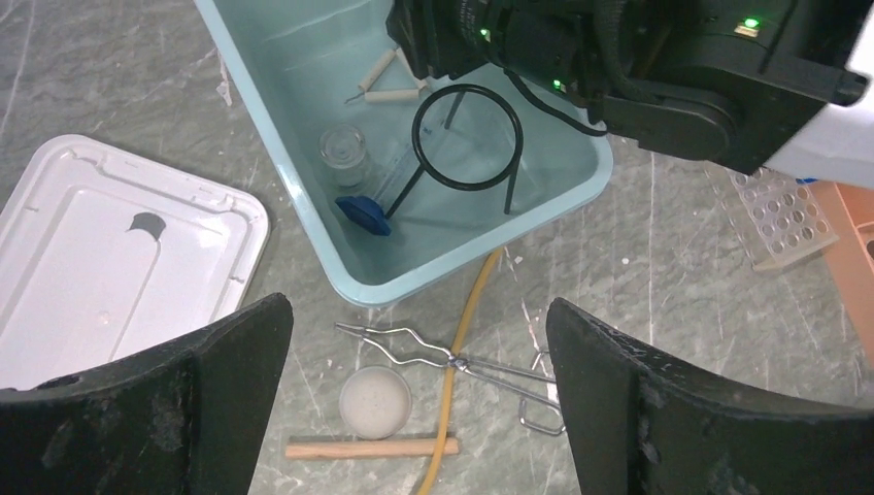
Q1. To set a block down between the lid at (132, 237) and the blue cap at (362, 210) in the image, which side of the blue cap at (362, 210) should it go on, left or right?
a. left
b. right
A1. a.

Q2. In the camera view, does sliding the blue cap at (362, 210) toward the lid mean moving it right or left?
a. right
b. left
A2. b.

